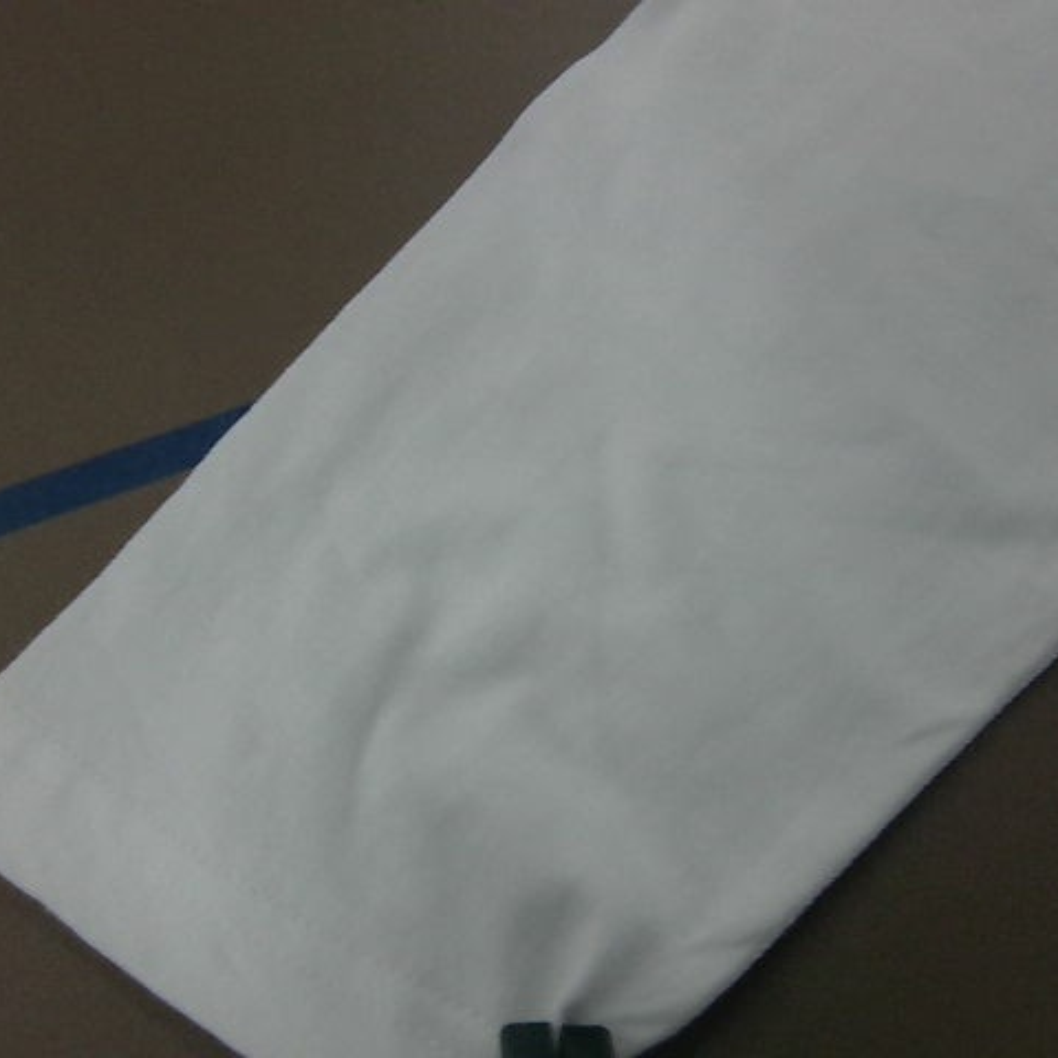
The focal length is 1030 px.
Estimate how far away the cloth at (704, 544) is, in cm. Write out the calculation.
Actual size ≈ 14.5 cm
Opposite edges: (396, 255), (939, 765)
Apparent size = √((939 - 396)² + (765 - 255)²) = 745 px
Distance from the camera = focal length · actual size / apparent size = 1030 · 14.5 / 745 = 20.0 cm
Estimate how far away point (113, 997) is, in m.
0.163
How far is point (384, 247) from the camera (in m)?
0.221
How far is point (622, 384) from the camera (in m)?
0.205
